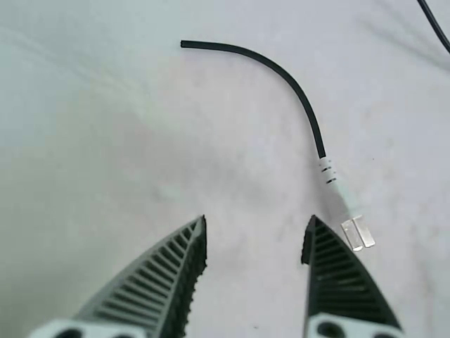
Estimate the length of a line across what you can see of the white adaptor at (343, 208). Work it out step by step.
True span ≈ 5.3 cm
Opposite edges: (323, 158), (360, 249)
Span in pixels = √((360 − 323)² + (249 − 158)²) = 98 px
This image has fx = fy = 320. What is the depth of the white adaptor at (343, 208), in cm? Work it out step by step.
Depth = focal length × true span / span in pixels = 320 × 5.3 / 98 = 17.3 cm
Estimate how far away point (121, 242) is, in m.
0.180
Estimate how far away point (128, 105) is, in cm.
19.5
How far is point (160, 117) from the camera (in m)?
0.194
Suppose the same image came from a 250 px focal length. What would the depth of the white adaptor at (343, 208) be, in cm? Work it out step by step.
Depth = focal length × true span / span in pixels = 250 × 5.3 / 98 = 13.5 cm
